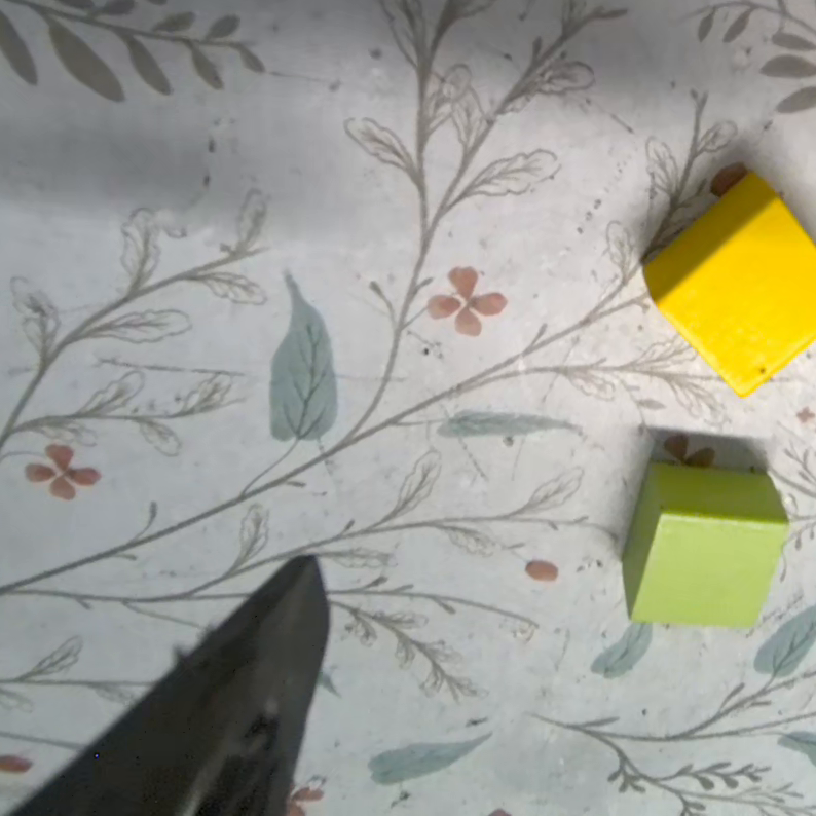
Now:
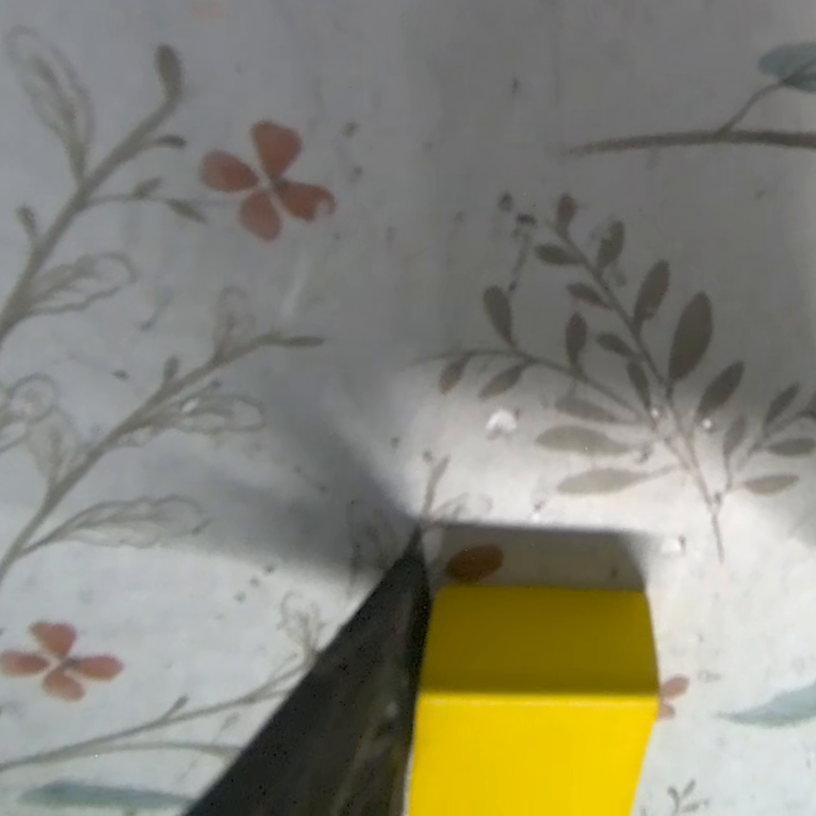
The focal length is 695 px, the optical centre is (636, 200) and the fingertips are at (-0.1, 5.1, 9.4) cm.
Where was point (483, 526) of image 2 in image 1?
[731, 149]
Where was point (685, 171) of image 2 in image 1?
out of view
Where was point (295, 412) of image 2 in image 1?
[611, 70]
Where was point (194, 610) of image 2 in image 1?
[551, 245]
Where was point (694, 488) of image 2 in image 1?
out of view
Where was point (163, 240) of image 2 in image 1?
out of view
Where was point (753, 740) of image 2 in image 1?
out of view
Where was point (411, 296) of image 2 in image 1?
out of view
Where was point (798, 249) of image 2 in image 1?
out of view
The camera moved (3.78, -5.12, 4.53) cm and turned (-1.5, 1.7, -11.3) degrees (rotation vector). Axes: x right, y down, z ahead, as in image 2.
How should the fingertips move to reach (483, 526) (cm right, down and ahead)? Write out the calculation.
In image 1: (731, 149)
Lens distortion: small
Without the rotation = (731, 149) rotated by (1.5, -1.7, 11.3) degrees = (720, 149)
Parallax in y = 149 − 526 = -377 px
Pixels from centre = 149 − 200 = -51 px
Depth = (focal length × move down − pixels from centre × move ahead) ÷ parallax = (695 × (-5.12) − (-51) × 4.53) ÷ (-377) = (-3558.4 − (-231.03)) ÷ (-377) = -3327.37 ÷ (-377) = 8.8 cm
Right of the camera ≈ -1.9 cm
Down from the camera ≈ 3.9 cm
Offset = (right, down, depth) − fingertips = (-1.9, 3.9, 8.8) − (-0.1, 5.1, 9.4) = (-1.8, -1.2, -0.6) cm
Between the fingers? maybe
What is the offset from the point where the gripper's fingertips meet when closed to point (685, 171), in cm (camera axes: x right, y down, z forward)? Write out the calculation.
In image 1: out of view, so can't triangulate
Estimated depth ≈ 7.8 cm
Right of the camera = (x − centre x) × depth ÷ focal length = (685 − 636) × 7.8 ÷ 695 = 0.5 cm
Down from the camera = (y − centre y) × depth ÷ focal length = (171 − 200) × 7.8 ÷ 695 = -0.3 cm
Offset = (right, down, depth) − fingertips = (0.5, -0.3, 7.8) − (-0.1, 5.1, 9.4) = (0.6, -5.4, -1.6) cm
Between the fingers? no
